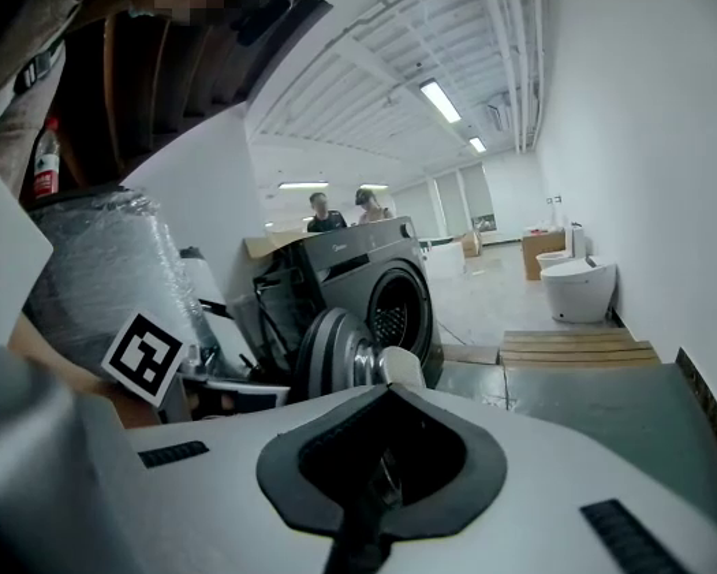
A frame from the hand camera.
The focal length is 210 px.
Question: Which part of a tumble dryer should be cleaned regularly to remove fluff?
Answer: The lint filter

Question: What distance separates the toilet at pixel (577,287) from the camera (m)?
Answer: Looks like 1.08m.

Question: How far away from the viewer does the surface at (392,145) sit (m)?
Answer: Approximately 3.57m.

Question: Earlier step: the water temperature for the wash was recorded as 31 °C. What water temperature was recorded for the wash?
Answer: The recorded water temperature was 31 °C.

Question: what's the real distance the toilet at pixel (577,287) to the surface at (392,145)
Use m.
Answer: Just about 3.91m.

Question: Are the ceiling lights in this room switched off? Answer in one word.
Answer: No

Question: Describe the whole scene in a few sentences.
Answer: A wide-angle view shows a bright white room with exposed ceiling pipes and long ceiling lights. A dark front-loading washing machine stands near the middle with two people behind it, and a white toilet sits by the right-hand wall. In the foreground is a pale surface with a dark-rimmed opening, and to the left are a plastic-wrapped object, a bottle with a red label and a black-and-white square marker.

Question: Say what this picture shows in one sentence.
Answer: It shows a fisheye view of a white room with a dark front-loading washing machine, two people behind it and a white toilet near the right wall.

